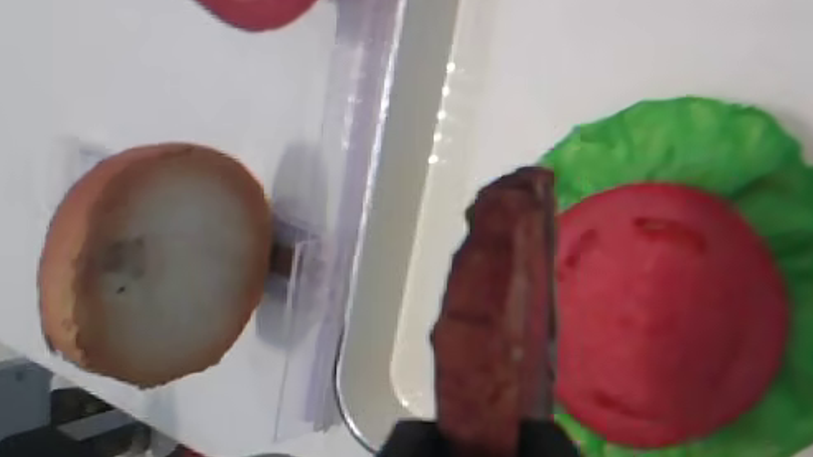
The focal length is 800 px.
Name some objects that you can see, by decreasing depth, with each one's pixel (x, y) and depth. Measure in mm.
- bread bun: [152, 266], 292 mm
- red tomato slice: [675, 314], 239 mm

